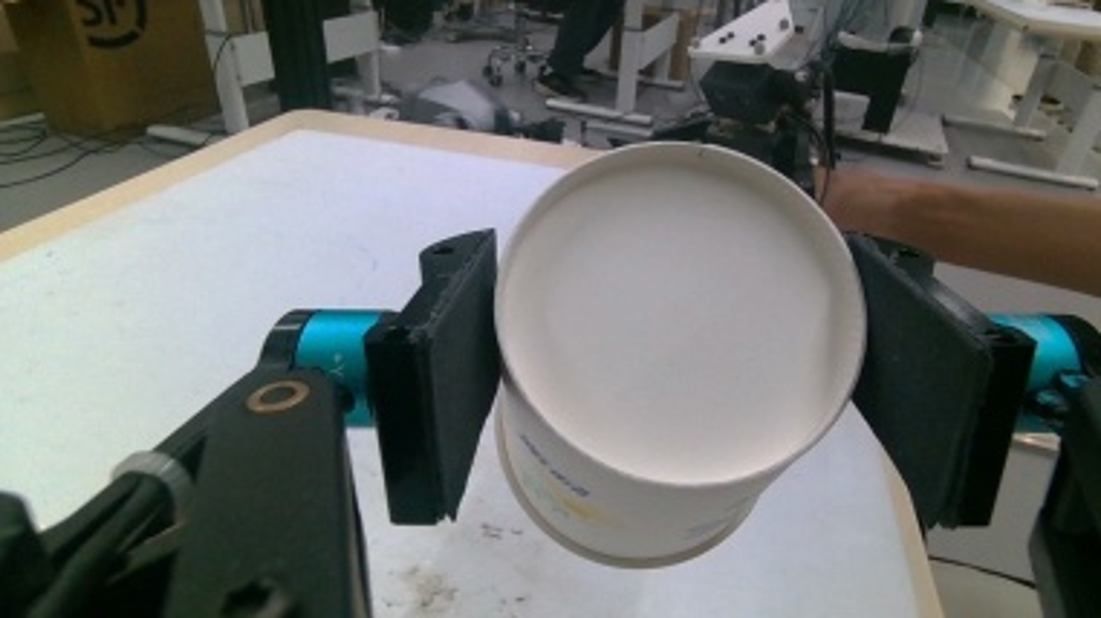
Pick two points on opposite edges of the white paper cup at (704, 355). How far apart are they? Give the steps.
True size ≈ 5.1 cm
Opposite edges: (504, 355), (859, 355)
Size in pixels = 859 - 504 = 355 px
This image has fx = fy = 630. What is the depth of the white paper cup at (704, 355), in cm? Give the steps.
Distance from the camera = focal length * true size / size in pixels = 630 * 5.1 / 355 = 9.1 cm
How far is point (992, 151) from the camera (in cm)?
282.6
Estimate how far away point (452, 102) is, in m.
1.980
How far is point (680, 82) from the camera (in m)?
3.207
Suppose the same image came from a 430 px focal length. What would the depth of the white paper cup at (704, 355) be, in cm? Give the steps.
Distance from the camera = focal length * true size / size in pixels = 430 * 5.1 / 355 = 6.2 cm
